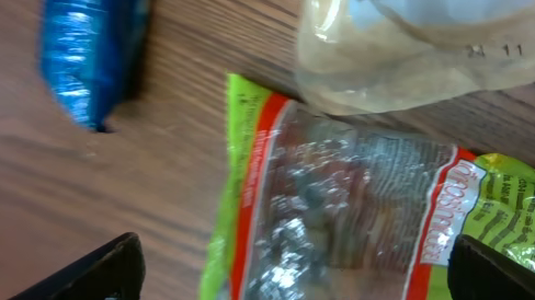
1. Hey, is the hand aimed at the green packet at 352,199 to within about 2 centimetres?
no
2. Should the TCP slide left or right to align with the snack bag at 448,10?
Right, I think.
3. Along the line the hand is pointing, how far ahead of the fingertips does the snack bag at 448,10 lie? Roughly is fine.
4 centimetres ahead.
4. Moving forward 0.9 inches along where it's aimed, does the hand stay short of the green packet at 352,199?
yes
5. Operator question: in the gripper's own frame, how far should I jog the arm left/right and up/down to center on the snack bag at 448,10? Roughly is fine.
You'd move 4 centimetres right and 6 centimetres up.
